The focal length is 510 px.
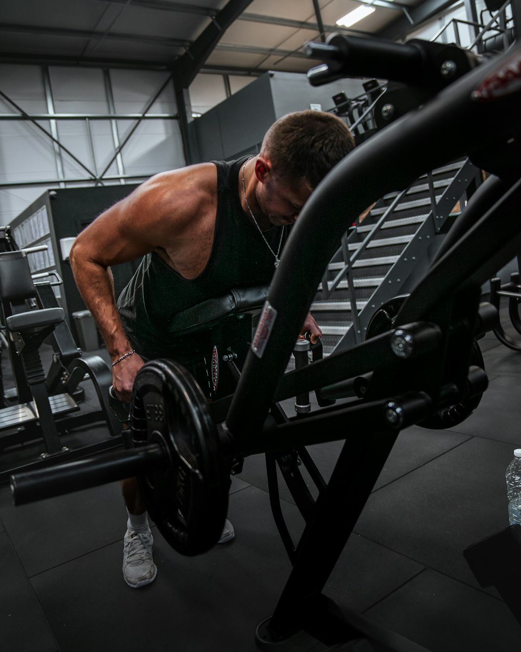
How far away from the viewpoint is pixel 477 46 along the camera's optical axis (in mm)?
6191

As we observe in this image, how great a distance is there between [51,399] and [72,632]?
2313mm

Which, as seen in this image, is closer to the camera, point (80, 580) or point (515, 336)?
point (80, 580)

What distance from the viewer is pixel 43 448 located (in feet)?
11.1

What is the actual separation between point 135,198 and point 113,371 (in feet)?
1.61

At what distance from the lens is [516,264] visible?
601cm

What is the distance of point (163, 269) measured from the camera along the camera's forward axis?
1.56m

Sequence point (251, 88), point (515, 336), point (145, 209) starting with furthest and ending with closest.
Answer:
1. point (251, 88)
2. point (515, 336)
3. point (145, 209)

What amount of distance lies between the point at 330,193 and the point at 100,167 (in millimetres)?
10402

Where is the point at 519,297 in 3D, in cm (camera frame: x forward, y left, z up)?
(352, -177, 19)

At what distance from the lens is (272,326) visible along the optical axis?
90 centimetres

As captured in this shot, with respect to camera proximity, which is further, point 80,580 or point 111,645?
point 80,580

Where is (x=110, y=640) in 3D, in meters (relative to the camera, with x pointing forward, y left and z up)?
(1.47, 0.43, -0.90)

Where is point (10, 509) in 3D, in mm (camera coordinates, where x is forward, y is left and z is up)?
(2480, 1207, -885)

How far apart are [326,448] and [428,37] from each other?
10535mm

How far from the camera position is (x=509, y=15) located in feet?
27.9

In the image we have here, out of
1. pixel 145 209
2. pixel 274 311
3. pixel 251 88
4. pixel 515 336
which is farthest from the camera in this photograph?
pixel 251 88

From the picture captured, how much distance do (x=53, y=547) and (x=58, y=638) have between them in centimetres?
58

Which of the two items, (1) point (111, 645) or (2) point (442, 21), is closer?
(1) point (111, 645)

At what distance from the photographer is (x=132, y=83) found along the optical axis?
10688 mm

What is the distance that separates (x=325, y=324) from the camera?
4.70 metres

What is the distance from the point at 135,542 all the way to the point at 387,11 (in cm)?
1174

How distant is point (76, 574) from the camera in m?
1.84
